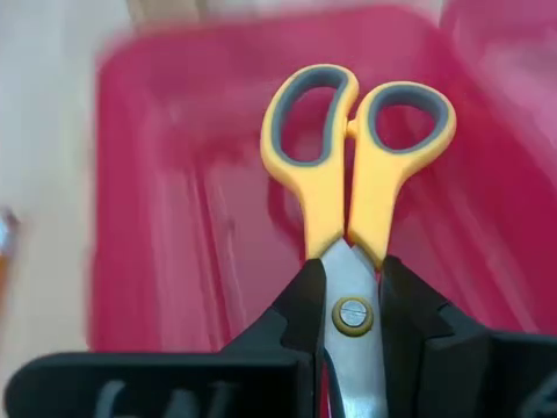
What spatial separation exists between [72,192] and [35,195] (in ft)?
0.060

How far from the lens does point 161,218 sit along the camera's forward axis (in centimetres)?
16.2

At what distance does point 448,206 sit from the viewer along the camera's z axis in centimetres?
15.3

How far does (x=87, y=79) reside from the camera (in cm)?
22.2

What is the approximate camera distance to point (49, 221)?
0.175m

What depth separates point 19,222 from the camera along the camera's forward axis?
177 millimetres

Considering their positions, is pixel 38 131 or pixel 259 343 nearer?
pixel 259 343

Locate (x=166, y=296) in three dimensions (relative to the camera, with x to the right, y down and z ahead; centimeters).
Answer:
(-4.3, 3.4, 14.6)

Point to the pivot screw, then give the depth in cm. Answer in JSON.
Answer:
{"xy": [352, 314], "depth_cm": 8.8}

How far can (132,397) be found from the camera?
37 millimetres

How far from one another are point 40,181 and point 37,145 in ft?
0.081

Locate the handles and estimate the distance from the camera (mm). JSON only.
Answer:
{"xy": [371, 195], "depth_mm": 112}

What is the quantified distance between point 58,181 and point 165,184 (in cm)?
5.8

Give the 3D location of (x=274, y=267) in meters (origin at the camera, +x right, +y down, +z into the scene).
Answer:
(-0.001, 0.023, 0.145)

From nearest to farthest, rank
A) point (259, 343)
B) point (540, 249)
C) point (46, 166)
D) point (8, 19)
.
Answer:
point (259, 343) → point (540, 249) → point (46, 166) → point (8, 19)

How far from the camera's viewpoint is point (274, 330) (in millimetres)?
65

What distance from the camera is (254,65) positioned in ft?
0.592

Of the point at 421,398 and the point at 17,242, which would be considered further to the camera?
the point at 17,242

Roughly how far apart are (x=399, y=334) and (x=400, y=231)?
0.272 ft
